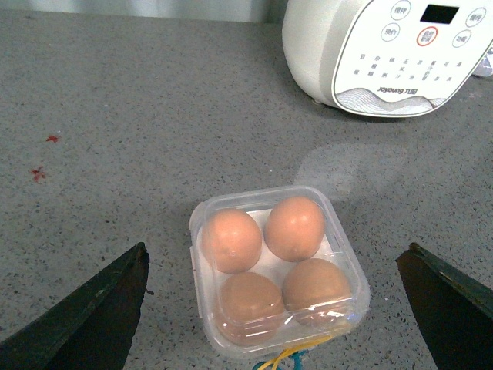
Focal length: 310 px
From the middle of the image, which direction, left or right, should a sideways sweep go so that it reaches the border having never met the box located at <341, 314>?
left
The box located at <341, 314> never gets reached by a sideways scan starting at the image centre if the scan goes which way, right or left?
left
